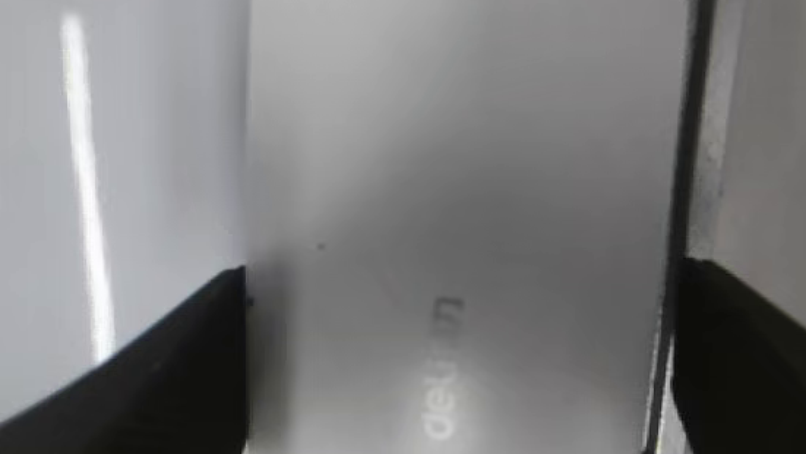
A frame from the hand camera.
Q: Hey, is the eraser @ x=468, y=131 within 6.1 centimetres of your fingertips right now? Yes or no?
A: yes
